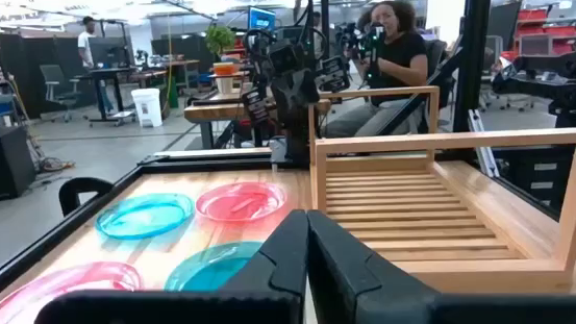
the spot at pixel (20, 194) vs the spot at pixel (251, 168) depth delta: 89.1 in
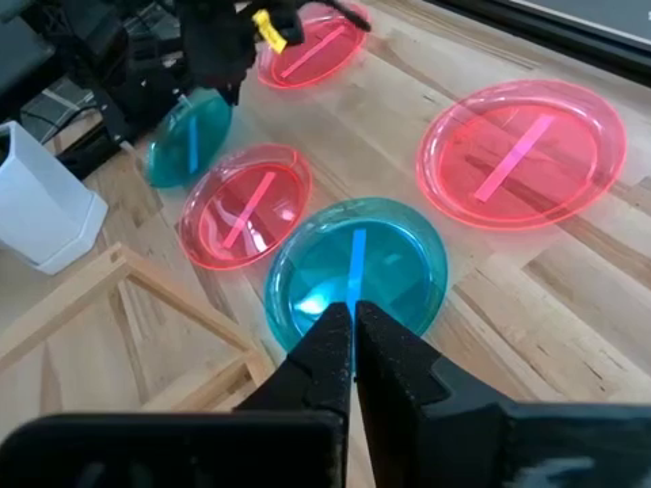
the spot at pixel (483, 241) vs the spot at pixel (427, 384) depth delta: 11.2 in
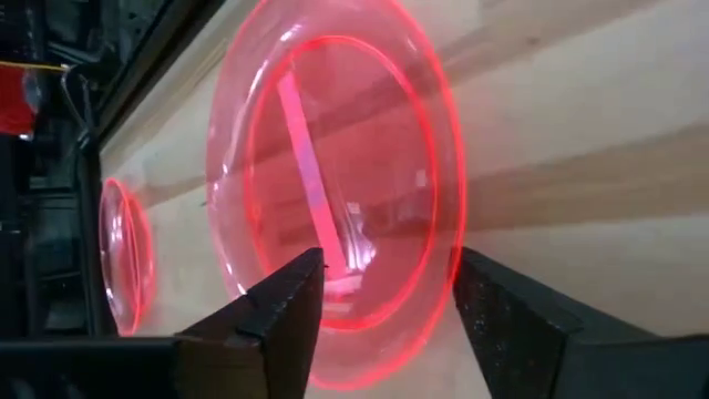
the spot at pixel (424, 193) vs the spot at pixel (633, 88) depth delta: 1.3 in
